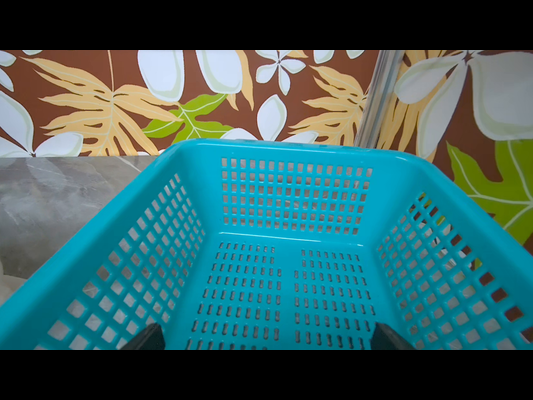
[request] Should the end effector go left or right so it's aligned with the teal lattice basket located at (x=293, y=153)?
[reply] right
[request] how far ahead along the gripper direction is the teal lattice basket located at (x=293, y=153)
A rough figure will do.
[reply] 17 centimeters
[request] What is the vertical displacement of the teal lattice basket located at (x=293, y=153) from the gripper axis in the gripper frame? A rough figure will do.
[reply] up by 4 centimeters
